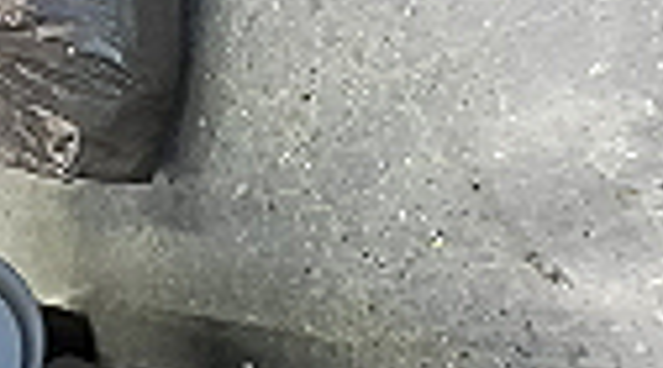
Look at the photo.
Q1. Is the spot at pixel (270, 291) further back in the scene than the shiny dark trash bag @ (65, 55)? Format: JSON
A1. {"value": true}

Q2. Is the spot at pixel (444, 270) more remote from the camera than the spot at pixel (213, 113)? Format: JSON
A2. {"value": false}

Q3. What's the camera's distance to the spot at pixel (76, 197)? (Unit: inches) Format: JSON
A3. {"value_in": 24.9}

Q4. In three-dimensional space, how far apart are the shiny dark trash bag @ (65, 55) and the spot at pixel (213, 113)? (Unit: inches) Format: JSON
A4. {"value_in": 5.2}

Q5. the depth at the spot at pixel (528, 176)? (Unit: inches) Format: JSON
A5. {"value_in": 12.0}

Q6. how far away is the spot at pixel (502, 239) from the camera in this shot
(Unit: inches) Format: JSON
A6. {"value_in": 12.5}

